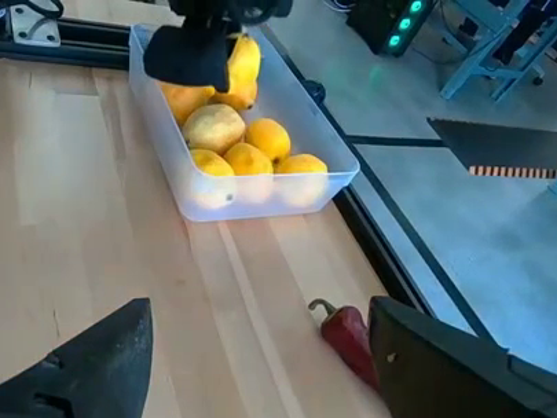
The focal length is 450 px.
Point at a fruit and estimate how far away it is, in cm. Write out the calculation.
Pixel: (212, 131)
Edges: (198, 110), (228, 148)
Apparent span = sqrt((228 - 198)^2 + (148 - 110)^2) = 48 px
Physical span ≈ 5.0 cm
Depth = focal length * physical span / apparent span = 450 * 5.0 / 48 = 46.9 cm
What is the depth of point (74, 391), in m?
0.065
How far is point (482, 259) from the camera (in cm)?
204.9
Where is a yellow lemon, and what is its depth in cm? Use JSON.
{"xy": [246, 158], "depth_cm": 43.9}
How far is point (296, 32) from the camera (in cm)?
308.8
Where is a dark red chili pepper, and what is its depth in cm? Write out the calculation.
Pixel: (344, 329)
Edges: (332, 305), (373, 388)
Apparent span = sqrt((373 - 332)^2 + (388 - 305)^2) = 93 px
Physical span ≈ 7.5 cm
Depth = focal length * physical span / apparent span = 450 * 7.5 / 93 = 36.3 cm
